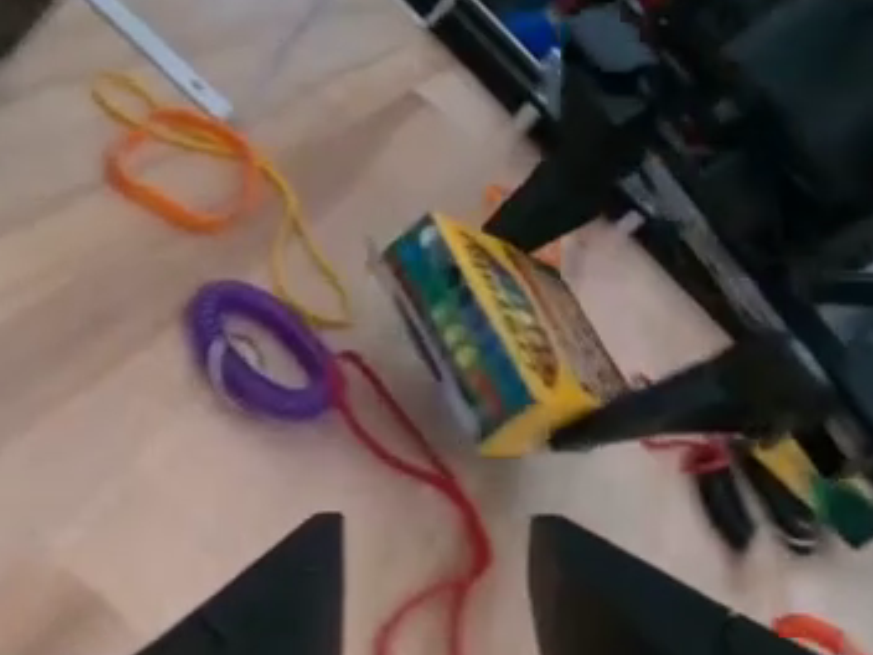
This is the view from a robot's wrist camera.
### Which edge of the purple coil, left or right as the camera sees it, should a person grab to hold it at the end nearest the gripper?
Right

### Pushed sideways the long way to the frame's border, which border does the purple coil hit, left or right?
Right

